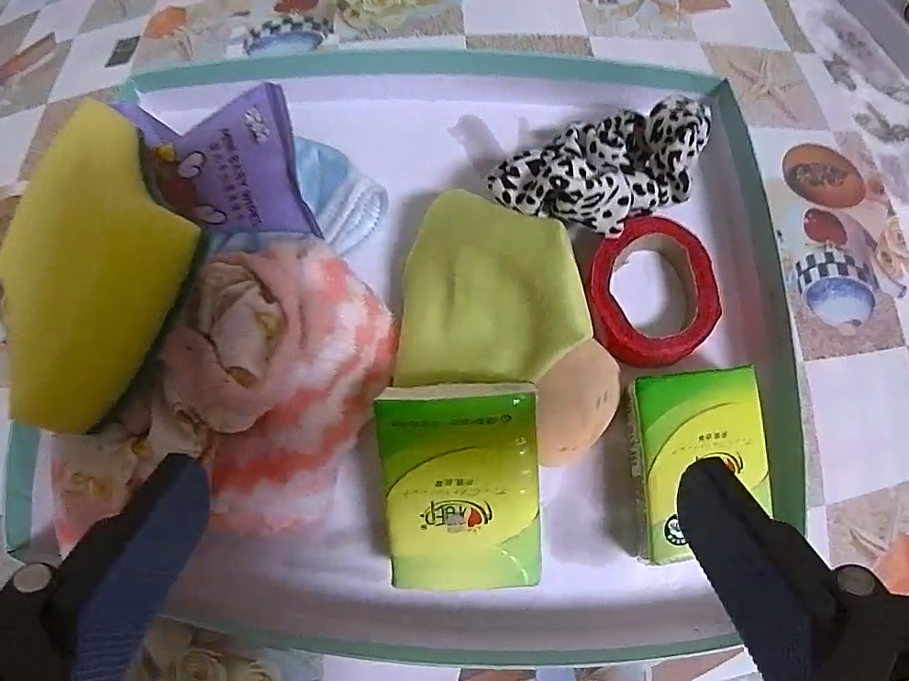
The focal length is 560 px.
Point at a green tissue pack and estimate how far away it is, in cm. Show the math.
Pixel: (456, 447)
Edge pixels: (384, 490), (537, 484)
Size in pixels = sqrt((537 - 384)^2 + (490 - 484)^2) = 153 px
Real size: about 4.4 cm
Depth = focal length * real size / size in pixels = 560 * 4.4 / 153 = 16.1 cm
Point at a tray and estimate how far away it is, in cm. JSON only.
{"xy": [415, 116], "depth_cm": 24.9}
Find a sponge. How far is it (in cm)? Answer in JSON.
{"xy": [94, 261], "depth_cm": 12.1}
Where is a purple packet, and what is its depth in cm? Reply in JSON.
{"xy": [227, 174], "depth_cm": 18.4}
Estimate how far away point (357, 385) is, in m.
0.177
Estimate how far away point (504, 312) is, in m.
0.177
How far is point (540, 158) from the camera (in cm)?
19.5
